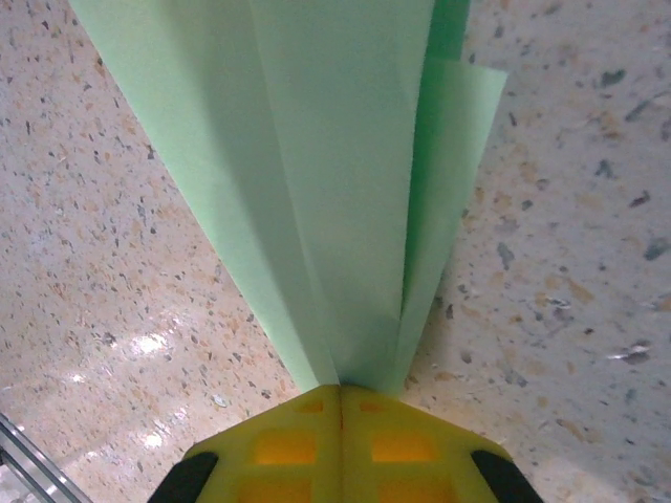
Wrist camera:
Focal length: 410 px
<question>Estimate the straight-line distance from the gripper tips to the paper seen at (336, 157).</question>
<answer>56 mm from the fingertips.</answer>
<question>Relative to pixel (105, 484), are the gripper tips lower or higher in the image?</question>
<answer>In the image, the gripper tips appear higher than pixel (105, 484).</answer>
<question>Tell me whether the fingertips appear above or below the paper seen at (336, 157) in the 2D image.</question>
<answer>The fingertips appear below the paper seen at (336, 157) in the 2D image.</answer>
